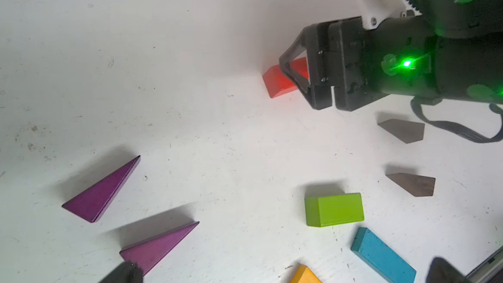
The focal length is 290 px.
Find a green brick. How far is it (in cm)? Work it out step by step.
Pixel: (333, 210)
Edge pixels: (305, 213), (362, 207)
Span in pixels = √((362 − 305)² + (213 − 207)²) = 57 px
Real span ≈ 6.7 cm
Distance = focal length × real span ÷ span in pixels = 290 × 6.7 ÷ 57 = 34.1 cm
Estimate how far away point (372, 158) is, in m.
0.400
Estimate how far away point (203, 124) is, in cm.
31.0
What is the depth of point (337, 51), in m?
0.219
